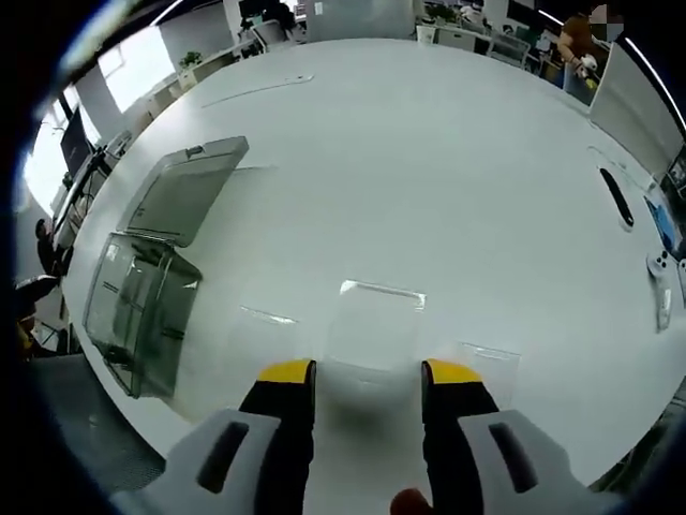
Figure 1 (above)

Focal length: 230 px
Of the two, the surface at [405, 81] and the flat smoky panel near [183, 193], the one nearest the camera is the flat smoky panel near [183, 193].
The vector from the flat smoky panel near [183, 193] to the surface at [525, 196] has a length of 34.4 cm.
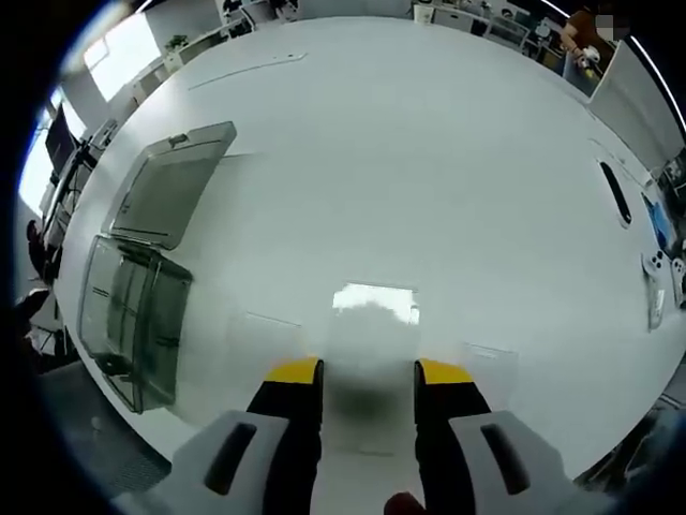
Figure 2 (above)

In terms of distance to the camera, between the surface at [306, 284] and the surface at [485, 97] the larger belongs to the surface at [485, 97].
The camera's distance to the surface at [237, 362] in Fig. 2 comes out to 12.1 cm.
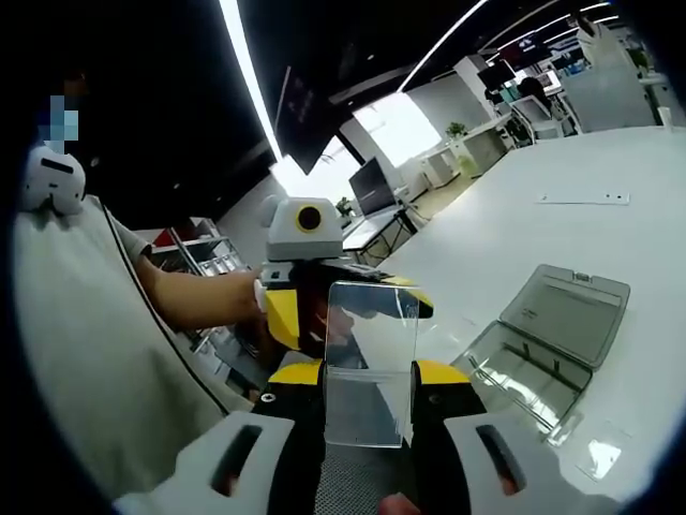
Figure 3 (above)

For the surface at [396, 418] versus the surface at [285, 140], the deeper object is the surface at [285, 140].
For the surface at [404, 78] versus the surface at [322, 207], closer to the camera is the surface at [322, 207].
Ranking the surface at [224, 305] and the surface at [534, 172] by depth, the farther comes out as the surface at [534, 172].
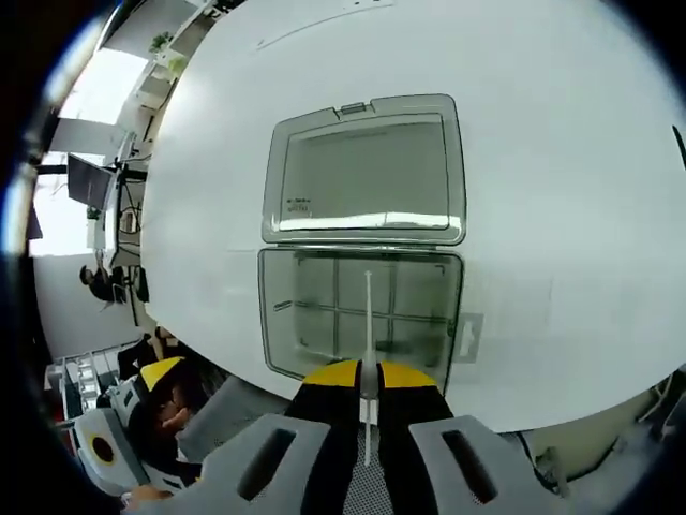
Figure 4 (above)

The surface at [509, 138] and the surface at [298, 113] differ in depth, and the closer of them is the surface at [509, 138].
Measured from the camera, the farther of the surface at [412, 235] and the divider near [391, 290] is the divider near [391, 290].
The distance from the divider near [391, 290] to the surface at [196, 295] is 31.9 cm.
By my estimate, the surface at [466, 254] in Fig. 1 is 14.9 cm from the camera.
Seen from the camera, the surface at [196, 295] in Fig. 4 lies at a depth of 30.0 cm.
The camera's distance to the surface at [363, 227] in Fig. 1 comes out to 16.2 cm.
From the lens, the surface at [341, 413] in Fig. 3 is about 9.5 cm away.
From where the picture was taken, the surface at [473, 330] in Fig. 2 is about 12.6 cm away.
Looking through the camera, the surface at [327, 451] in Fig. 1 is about 10.0 cm away.
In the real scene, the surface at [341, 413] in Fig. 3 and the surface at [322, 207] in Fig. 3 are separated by 17.1 cm, point to point.
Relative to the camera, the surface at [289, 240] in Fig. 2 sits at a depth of 14.8 cm.
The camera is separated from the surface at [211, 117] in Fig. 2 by 21.4 cm.
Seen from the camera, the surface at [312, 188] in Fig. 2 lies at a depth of 16.2 cm.
